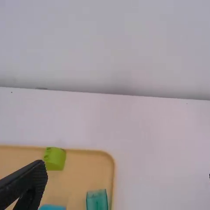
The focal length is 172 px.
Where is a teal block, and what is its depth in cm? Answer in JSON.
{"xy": [97, 200], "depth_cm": 27.6}
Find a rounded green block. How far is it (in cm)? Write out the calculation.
Position in the image: (54, 158)
Opposite edges: (54, 147), (54, 170)
Size in the image = 170 - 147 = 23 px
True size ≈ 4.2 cm
Distance from the camera = focal length · true size / size in the image = 172 · 4.2 / 23 = 31.4 cm
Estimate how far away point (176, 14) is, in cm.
36.8
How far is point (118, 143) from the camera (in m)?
0.37
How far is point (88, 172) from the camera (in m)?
0.32
